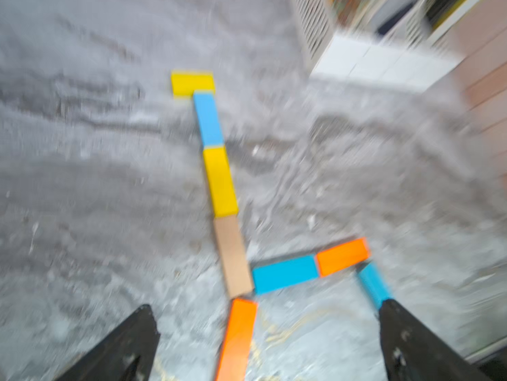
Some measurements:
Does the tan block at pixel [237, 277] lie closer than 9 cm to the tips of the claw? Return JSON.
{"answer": false}

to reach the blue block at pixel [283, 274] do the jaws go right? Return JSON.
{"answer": true}

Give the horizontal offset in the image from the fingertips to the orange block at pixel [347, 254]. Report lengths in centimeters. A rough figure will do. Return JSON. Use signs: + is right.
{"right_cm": 11}

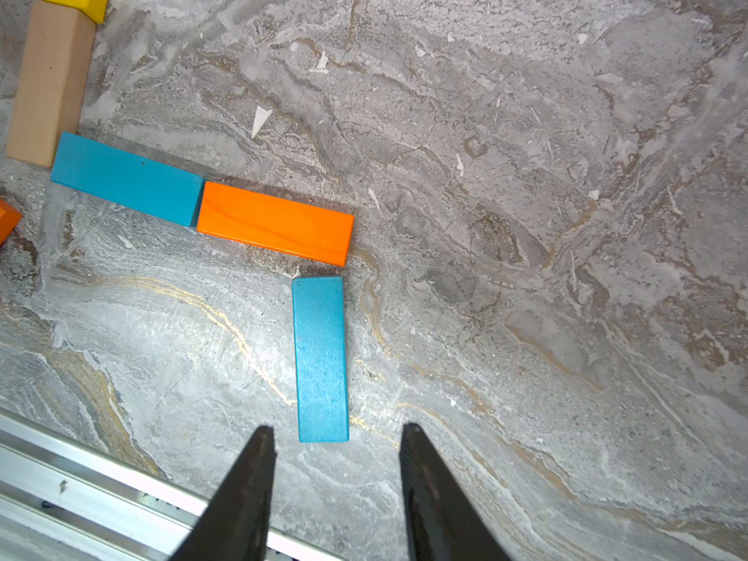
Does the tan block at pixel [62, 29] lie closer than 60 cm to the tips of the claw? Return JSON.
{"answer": true}

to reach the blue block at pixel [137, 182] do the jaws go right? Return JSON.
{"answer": false}

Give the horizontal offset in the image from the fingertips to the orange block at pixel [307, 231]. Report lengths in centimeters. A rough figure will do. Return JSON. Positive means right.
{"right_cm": -2}

